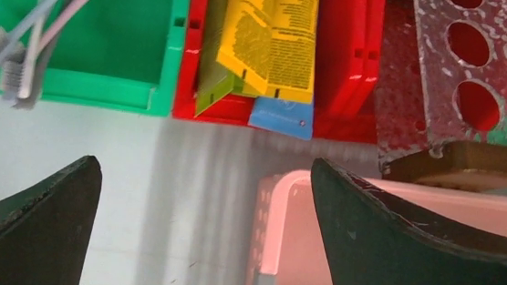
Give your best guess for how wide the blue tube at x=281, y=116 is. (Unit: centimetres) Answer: 2.2 centimetres
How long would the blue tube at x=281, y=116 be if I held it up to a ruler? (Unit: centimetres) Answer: 4.5 centimetres
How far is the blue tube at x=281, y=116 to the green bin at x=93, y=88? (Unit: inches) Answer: 5.2 inches
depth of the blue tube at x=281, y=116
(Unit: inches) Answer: 10.9 inches
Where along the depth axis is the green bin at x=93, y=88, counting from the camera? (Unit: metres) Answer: 0.272 metres
